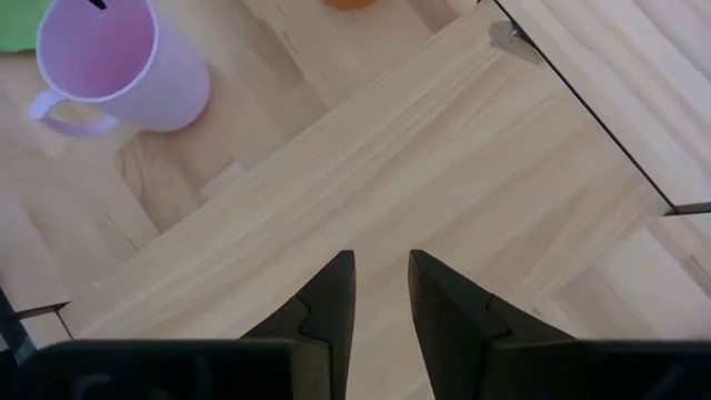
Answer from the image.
Distance from the fingertips to the handle at [50, 98]: 29 centimeters.
The light purple mug at [122, 67] lies ahead of the gripper tips, along the gripper axis, by 21 centimeters.
The left-right offset of the light purple mug at [122, 67] with respect to the end effector is 19 centimeters to the left.
